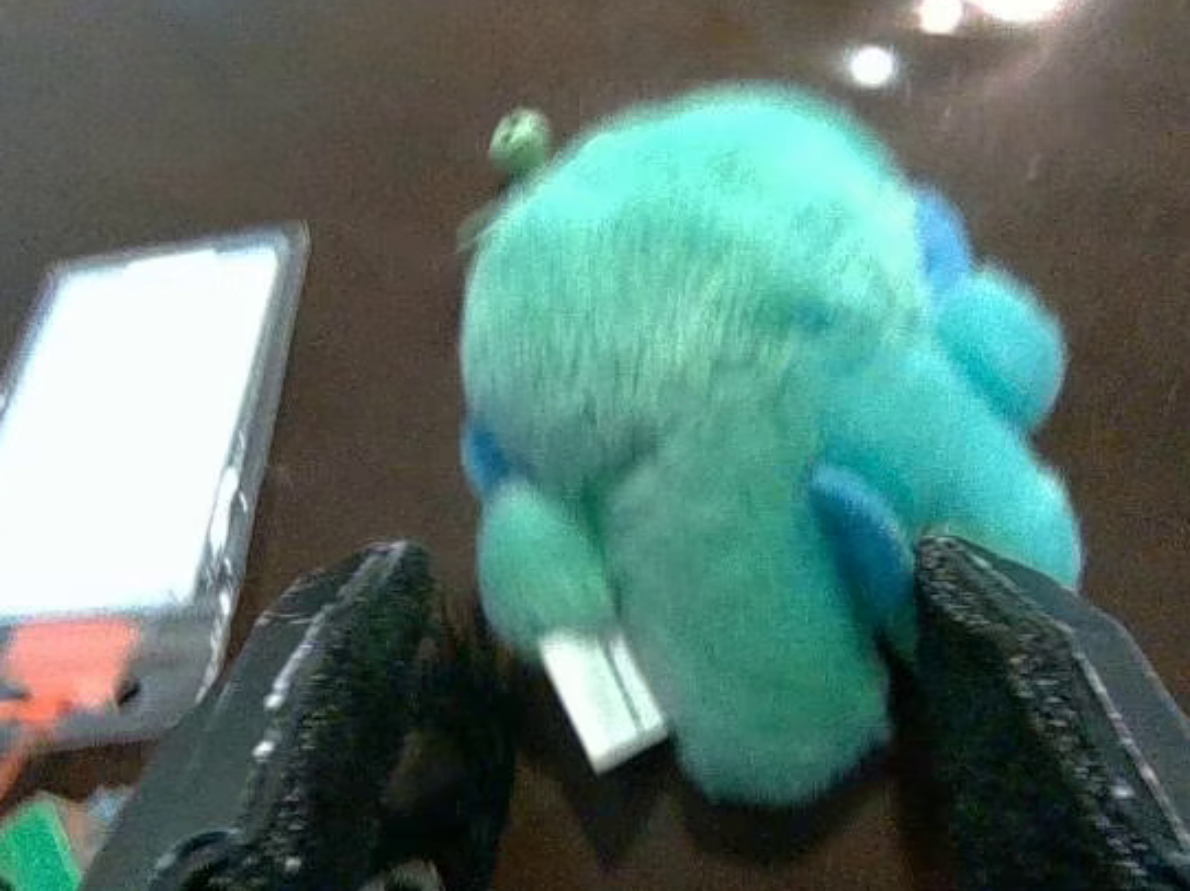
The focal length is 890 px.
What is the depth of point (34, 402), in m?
0.191
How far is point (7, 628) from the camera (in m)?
0.161
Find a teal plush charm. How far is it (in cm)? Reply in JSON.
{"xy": [738, 400], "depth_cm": 10.4}
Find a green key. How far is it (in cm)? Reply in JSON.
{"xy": [14, 885], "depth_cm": 13.9}
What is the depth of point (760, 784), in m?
0.107
